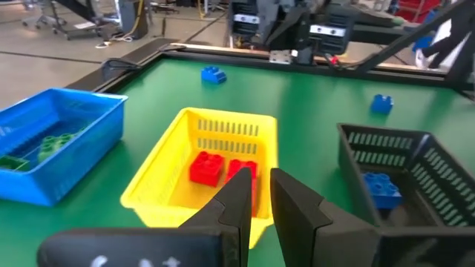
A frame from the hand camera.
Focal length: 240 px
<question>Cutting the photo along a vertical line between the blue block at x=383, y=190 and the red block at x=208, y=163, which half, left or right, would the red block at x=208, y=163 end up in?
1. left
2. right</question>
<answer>1. left</answer>
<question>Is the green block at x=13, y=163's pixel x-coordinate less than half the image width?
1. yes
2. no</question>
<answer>1. yes</answer>
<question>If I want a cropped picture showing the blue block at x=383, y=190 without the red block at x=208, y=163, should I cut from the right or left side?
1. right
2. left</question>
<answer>2. left</answer>
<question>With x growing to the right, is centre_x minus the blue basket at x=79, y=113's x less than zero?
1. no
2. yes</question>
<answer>1. no</answer>
